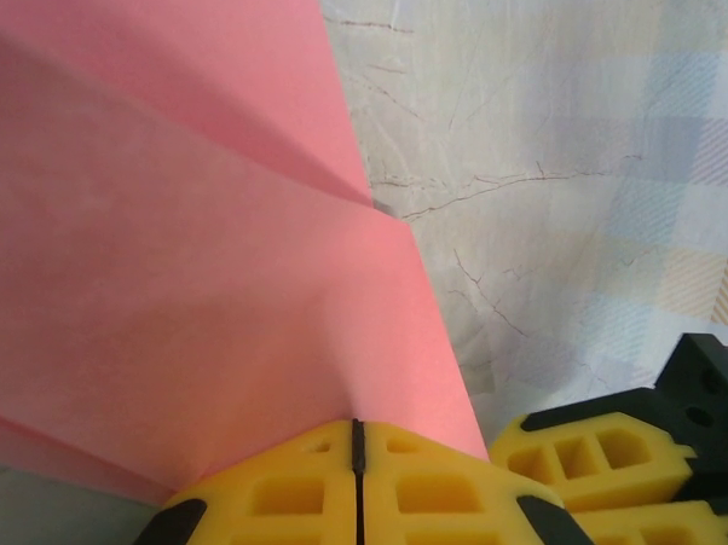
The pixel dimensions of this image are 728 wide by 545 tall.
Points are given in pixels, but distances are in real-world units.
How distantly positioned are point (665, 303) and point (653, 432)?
0.814ft

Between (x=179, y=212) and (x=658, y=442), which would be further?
(x=658, y=442)

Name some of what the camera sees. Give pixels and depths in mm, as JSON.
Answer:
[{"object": "pink sheet", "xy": [180, 278], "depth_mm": 63}]

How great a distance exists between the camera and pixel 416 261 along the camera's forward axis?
98 millimetres

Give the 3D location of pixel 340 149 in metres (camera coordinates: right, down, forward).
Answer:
(-0.004, -0.020, 0.077)

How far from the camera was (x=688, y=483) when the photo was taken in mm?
113

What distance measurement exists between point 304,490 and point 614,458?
0.096 meters

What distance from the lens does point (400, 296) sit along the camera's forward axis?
9.7 centimetres

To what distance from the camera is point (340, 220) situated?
0.081 meters

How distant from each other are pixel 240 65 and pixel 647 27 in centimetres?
17.2

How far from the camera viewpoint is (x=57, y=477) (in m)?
0.056

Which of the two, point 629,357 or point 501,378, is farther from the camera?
point 629,357

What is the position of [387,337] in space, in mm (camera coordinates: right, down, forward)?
(5, 13, 97)

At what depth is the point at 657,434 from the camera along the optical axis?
0.122 m

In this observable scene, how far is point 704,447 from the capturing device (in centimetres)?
11.8

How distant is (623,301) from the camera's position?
237 millimetres

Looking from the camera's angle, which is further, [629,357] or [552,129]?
[629,357]

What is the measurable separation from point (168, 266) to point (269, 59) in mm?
31
